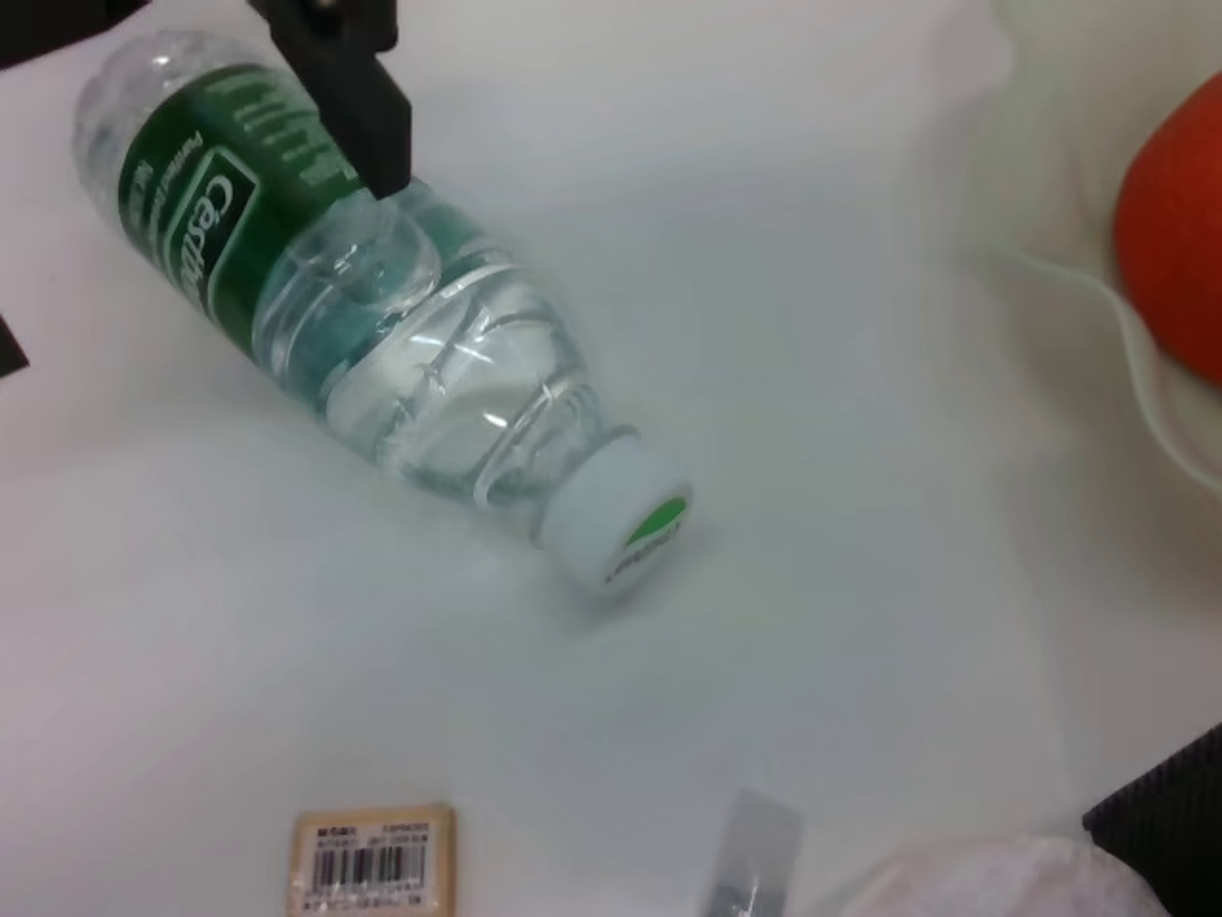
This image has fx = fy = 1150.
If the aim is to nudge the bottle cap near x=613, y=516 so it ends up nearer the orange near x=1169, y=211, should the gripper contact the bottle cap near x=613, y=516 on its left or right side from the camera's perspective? Left.
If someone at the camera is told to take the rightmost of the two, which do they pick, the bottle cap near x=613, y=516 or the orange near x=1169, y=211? The orange.
